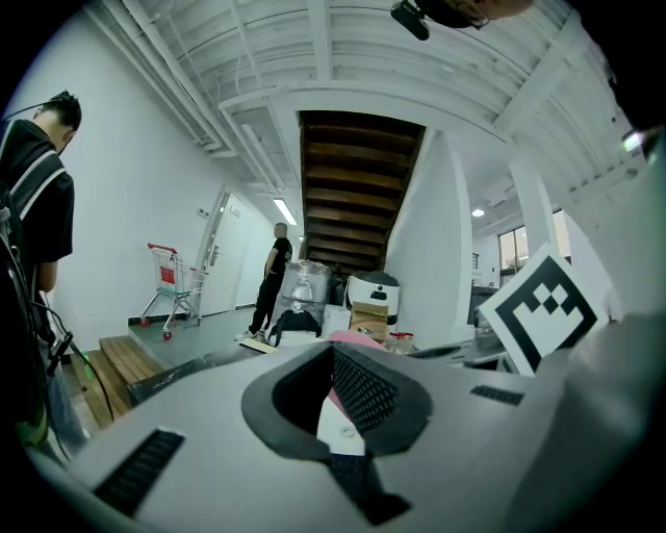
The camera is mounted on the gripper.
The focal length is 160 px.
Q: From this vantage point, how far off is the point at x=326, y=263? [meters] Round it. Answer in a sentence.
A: The depth is 2.7 meters.
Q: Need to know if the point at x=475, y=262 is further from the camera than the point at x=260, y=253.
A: yes
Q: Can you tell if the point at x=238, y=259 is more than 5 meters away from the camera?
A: no
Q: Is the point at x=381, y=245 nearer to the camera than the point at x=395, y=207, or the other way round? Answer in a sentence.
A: The point at x=395, y=207 is nearer the lens.
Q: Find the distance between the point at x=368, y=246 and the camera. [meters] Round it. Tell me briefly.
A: Estimated at 2.5 meters.
